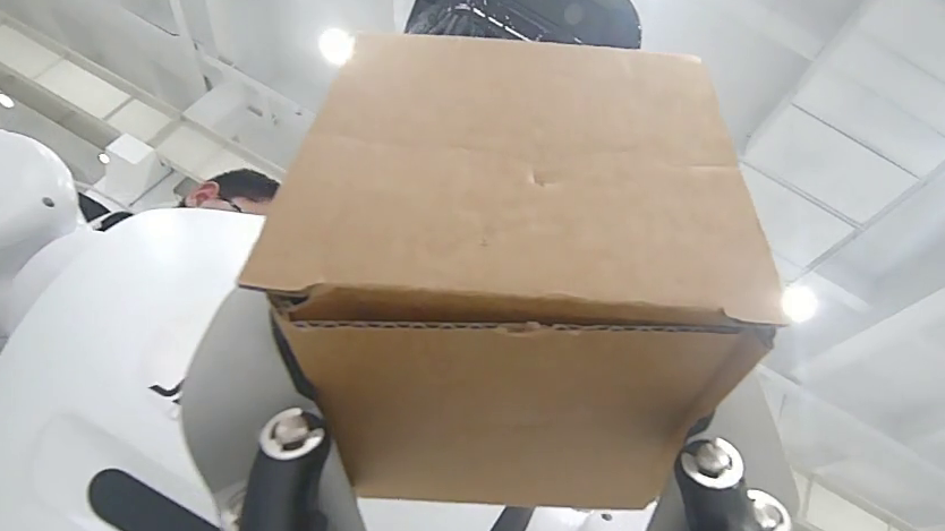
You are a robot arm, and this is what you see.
What's the camera's distance to the brown cardboard carton located at x=512, y=258, in centimeters? No need to be exact. Reply in plain English.
Answer: The camera sees the brown cardboard carton located at x=512, y=258 at a depth of 8 centimeters.
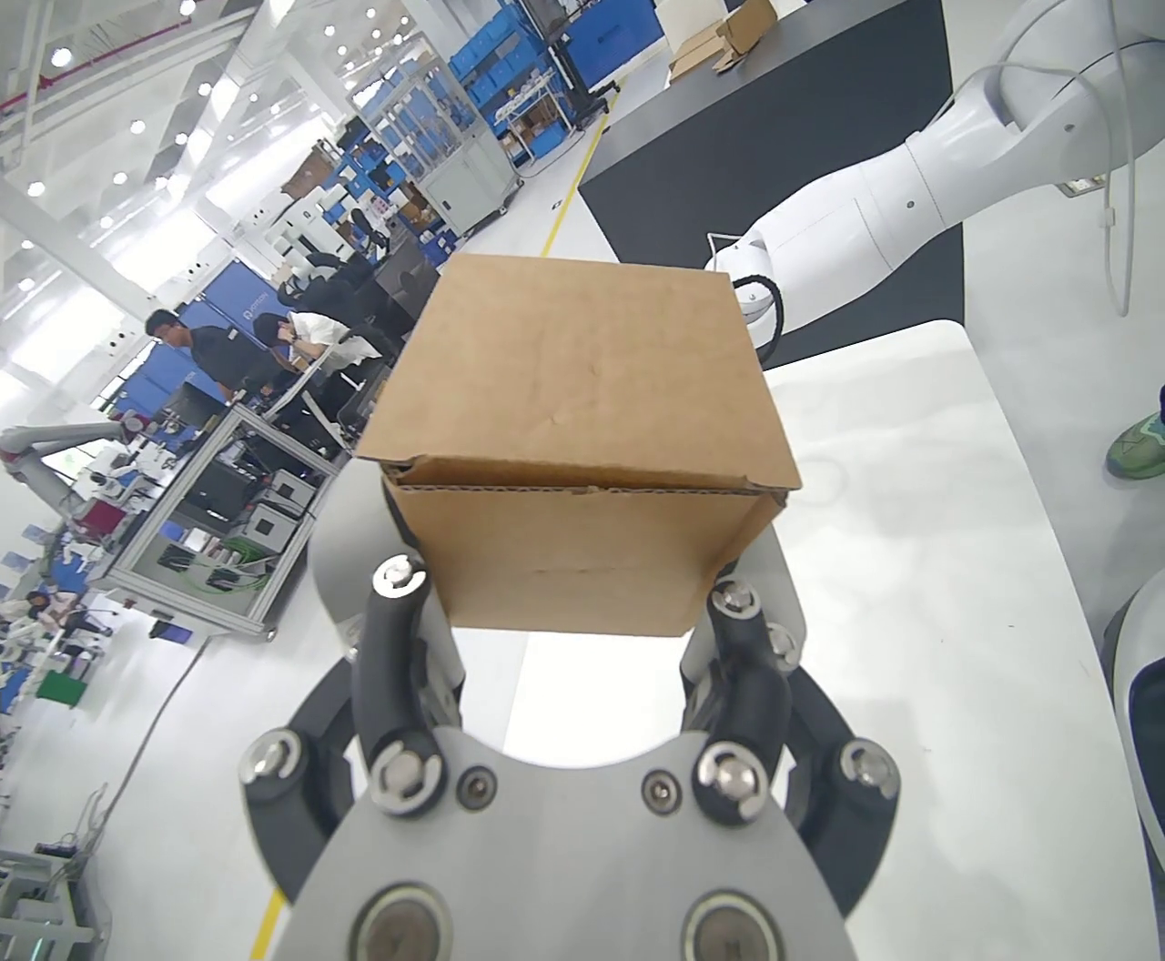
What's the camera's distance to the brown cardboard carton located at x=576, y=435, in centimeters? No need to be exact. Reply in plain English.
Answer: The camera sees the brown cardboard carton located at x=576, y=435 at a depth of 8 centimeters.
